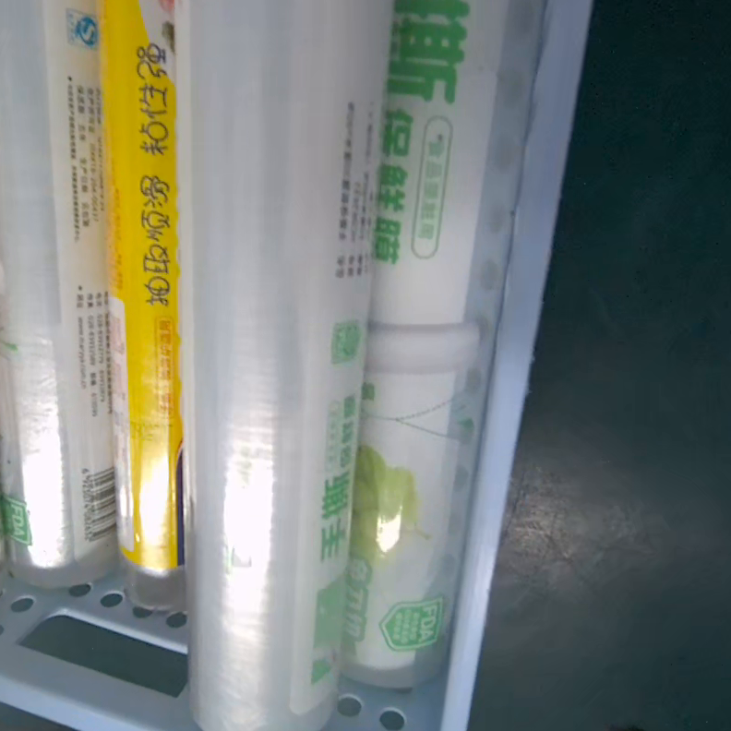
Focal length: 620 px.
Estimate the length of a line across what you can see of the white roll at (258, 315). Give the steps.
True size ≈ 4.4 cm
Edge pixels: (182, 314), (368, 317)
Apparent size = √((368 - 182)² + (317 - 314)²) = 186 px
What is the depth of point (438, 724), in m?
0.17
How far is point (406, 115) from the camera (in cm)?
15.1
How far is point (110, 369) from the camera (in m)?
0.22
